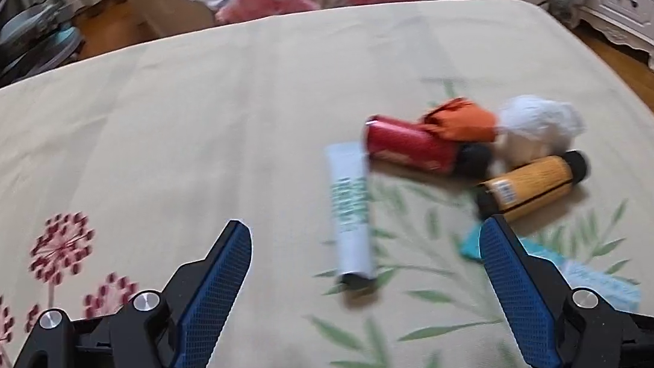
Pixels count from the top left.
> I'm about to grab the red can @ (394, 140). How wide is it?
I'd say 2.0cm.
